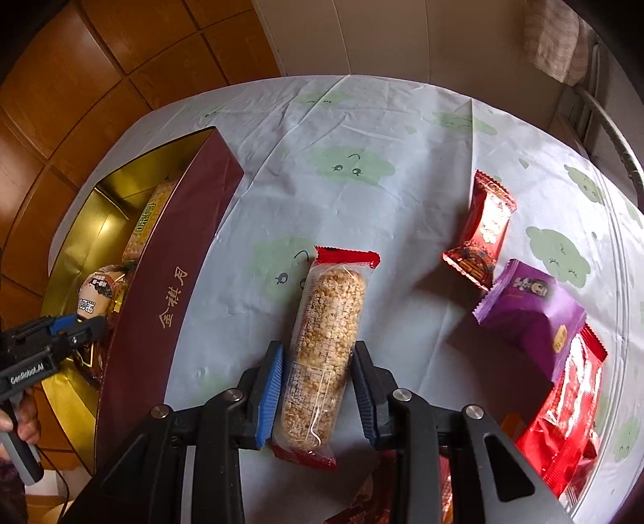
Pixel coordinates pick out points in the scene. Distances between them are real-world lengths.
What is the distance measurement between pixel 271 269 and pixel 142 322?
87 mm

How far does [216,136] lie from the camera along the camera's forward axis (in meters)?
0.16

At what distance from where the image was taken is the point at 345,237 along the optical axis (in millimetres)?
149

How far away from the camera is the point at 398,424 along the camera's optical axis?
0.07 m

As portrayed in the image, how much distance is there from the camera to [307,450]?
0.09m

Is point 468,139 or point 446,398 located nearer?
point 446,398

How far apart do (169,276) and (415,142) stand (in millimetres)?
210

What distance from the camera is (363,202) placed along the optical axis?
0.514 ft

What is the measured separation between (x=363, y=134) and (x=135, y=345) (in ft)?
0.76

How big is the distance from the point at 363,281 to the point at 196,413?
0.312 ft

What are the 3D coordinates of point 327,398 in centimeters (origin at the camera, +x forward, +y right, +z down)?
(10.4, 0.5, 5.3)

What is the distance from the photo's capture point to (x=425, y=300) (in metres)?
0.12

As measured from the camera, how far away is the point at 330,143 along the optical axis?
0.615ft

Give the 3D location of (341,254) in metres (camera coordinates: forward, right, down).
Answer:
(0.129, 0.013, -0.014)

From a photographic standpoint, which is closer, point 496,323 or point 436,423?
point 436,423

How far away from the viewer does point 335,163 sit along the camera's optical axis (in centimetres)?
17.6

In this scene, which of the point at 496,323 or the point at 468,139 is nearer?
the point at 496,323

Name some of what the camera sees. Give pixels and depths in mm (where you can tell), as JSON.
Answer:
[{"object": "white table", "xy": [362, 133], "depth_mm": 186}, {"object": "large shiny red bag", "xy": [572, 406]}, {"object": "small red snack packet", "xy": [483, 226], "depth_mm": 113}, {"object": "purple pouch", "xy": [531, 306]}]
